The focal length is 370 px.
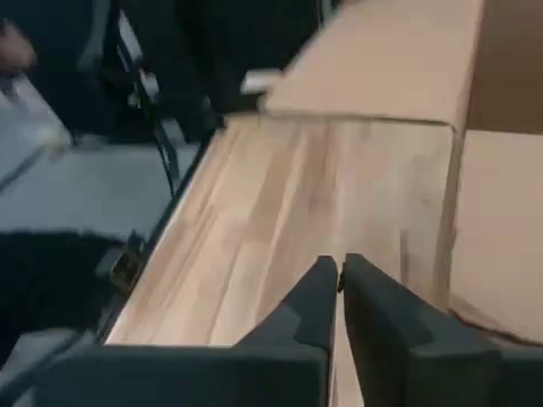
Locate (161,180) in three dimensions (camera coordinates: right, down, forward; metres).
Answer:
(-0.584, -0.124, 2.024)

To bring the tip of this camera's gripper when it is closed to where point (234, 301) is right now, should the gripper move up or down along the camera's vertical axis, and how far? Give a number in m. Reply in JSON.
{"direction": "down", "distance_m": 0.107}

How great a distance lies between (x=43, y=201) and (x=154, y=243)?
75.30 inches

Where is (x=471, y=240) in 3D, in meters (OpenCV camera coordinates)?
(0.258, 0.047, 0.453)

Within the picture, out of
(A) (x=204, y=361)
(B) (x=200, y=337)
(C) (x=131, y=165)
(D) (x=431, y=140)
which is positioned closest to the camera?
(A) (x=204, y=361)

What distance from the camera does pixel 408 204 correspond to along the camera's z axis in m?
0.52

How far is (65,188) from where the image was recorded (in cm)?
221.7

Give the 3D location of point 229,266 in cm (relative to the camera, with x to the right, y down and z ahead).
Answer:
(-5.8, 8.8, 52.6)

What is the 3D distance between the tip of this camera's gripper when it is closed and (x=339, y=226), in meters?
0.43

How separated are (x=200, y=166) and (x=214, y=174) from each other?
0.05 meters

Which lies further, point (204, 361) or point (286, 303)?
point (286, 303)

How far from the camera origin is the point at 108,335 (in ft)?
1.61

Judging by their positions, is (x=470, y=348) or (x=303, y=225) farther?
(x=303, y=225)

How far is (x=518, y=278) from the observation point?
40.3 cm

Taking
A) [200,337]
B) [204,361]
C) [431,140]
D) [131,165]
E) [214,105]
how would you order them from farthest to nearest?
[131,165] > [214,105] > [431,140] > [200,337] > [204,361]

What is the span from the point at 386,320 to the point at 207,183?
0.63m

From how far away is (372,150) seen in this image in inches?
25.01

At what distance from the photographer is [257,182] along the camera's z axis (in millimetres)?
647

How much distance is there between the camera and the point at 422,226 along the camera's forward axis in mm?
489

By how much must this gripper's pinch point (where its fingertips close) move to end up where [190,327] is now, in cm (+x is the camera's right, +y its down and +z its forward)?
(-12.0, 13.5, 35.9)

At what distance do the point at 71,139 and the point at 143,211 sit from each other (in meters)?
1.22

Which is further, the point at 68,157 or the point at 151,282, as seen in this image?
the point at 68,157

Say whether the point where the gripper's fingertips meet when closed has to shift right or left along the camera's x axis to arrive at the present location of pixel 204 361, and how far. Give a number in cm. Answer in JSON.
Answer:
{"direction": "left", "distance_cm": 2.6}

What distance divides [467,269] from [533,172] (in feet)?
0.70

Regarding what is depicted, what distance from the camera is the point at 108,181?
214.9 centimetres

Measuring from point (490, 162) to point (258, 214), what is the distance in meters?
0.37

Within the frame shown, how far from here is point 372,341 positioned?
0.244 feet
